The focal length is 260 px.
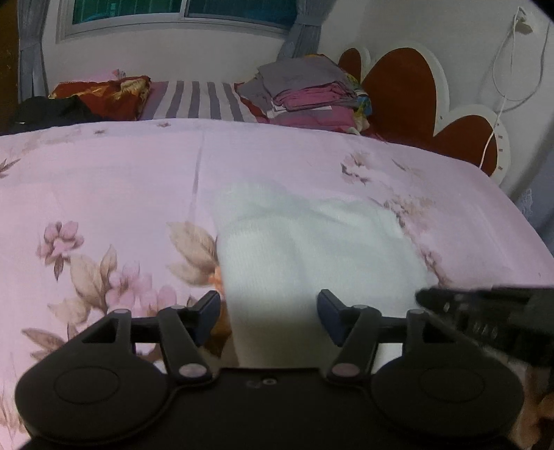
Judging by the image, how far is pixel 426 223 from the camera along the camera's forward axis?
334 mm

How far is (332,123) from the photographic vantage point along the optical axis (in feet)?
3.707

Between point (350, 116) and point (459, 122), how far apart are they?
0.545 m

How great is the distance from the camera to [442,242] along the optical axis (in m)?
0.311

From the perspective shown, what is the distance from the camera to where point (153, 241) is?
200 millimetres

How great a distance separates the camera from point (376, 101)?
126.4cm

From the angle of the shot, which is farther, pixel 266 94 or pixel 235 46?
pixel 235 46

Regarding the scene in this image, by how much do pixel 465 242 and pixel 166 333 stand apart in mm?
423

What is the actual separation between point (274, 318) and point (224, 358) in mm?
47

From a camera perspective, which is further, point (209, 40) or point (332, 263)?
point (209, 40)

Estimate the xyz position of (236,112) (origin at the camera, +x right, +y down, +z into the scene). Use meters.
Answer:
(-0.190, -0.536, 1.137)

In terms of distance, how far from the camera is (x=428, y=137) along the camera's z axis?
0.990 m

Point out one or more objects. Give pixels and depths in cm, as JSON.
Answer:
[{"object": "small white garment", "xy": [311, 249], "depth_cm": 18.6}, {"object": "red patterned cloth", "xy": [102, 93], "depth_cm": 86.3}, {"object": "pink floral bedspread", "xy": [120, 194], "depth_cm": 22.7}, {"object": "striped cloth", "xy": [196, 103], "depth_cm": 115.2}, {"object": "red heart-shaped headboard", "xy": [409, 89], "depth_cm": 104.0}]

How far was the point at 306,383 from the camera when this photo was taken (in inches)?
2.14

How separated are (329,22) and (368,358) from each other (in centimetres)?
198.0

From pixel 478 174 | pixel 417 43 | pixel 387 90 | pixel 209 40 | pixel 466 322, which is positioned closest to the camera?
pixel 466 322

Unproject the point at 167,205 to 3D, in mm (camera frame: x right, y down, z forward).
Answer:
(-105, -20, 234)

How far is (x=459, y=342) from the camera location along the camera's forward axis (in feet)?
0.208
